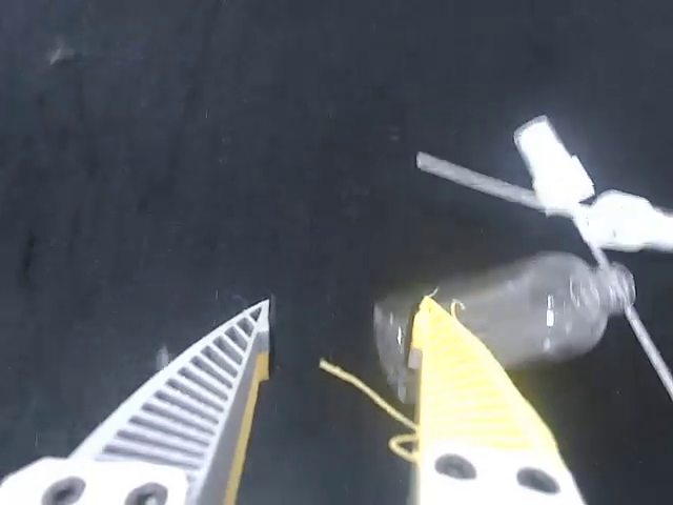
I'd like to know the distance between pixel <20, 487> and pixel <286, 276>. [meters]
0.153m
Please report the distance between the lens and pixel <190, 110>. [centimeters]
22.9cm
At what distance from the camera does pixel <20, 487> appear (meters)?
0.068m
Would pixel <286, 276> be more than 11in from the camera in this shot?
no
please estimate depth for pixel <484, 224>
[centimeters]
23.2cm
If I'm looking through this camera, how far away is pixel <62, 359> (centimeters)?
20.4cm
